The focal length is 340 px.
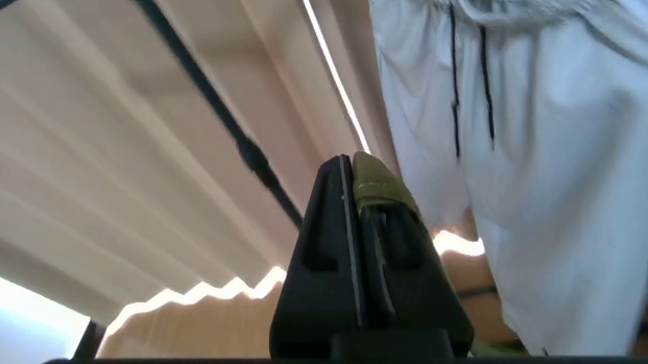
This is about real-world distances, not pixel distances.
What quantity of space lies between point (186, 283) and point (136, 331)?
13.88 inches

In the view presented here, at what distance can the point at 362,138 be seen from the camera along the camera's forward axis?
0.76 metres

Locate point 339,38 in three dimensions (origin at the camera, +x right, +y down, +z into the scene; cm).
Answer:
(2.8, -25.1, 59.2)

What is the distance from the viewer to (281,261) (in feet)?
3.98

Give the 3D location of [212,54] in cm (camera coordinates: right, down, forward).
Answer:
(-20.6, -23.7, 63.2)

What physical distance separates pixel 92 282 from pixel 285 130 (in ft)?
3.67

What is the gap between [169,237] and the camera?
43.19 inches

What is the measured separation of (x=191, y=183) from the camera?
90.3cm

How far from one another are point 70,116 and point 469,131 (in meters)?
0.81

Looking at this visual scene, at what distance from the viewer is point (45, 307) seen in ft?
4.24

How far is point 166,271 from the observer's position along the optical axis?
50.18 inches

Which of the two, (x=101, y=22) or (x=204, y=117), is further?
(x=204, y=117)

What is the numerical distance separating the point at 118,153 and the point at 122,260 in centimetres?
56.5

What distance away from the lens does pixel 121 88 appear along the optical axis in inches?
27.10

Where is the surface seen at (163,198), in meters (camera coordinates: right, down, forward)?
(-0.448, 0.046, 0.951)

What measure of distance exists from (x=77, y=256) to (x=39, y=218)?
21.9 cm

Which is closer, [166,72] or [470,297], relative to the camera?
[166,72]

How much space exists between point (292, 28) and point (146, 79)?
0.32m

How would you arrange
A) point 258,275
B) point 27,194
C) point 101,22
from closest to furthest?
point 101,22 < point 27,194 < point 258,275

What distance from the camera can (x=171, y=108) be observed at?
728 millimetres

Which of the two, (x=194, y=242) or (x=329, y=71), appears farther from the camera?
(x=194, y=242)

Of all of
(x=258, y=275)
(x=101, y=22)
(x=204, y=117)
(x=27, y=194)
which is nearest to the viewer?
(x=101, y=22)

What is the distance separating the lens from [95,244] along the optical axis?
3.718 feet
